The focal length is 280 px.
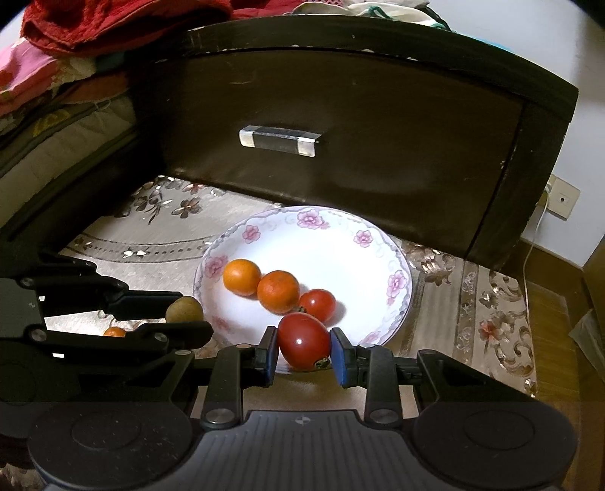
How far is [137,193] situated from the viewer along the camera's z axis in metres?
0.381

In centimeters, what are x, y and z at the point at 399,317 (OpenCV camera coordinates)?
(7.0, 3.7, 19.6)

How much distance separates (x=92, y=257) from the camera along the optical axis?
28.4 centimetres

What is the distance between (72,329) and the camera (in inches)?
8.33

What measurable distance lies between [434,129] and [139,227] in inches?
14.27

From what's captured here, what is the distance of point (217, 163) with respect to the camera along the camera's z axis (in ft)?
1.133

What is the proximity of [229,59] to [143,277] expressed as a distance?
0.839 feet

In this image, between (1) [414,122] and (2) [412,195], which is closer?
(1) [414,122]

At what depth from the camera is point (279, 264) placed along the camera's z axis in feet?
0.892

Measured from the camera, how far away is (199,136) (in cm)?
32.6

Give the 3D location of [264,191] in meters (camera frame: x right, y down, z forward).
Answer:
(-0.051, -0.095, 0.346)

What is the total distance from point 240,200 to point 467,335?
0.304 metres

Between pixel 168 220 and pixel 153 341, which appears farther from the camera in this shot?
pixel 168 220

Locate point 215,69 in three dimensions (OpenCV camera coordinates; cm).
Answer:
(-10.1, -22.2, 24.7)

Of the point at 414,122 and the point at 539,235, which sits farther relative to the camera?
the point at 539,235

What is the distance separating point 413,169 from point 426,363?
216 mm

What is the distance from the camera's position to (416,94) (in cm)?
19.3

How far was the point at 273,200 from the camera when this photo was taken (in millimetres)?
351

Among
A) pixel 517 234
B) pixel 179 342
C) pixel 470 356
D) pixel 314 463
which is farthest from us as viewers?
pixel 517 234

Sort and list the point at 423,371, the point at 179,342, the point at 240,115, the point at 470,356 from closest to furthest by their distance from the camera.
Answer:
1. the point at 423,371
2. the point at 179,342
3. the point at 470,356
4. the point at 240,115

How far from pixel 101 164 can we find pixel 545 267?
1.028 metres

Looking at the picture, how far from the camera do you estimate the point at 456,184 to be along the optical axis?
0.231m

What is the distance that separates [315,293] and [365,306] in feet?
0.158
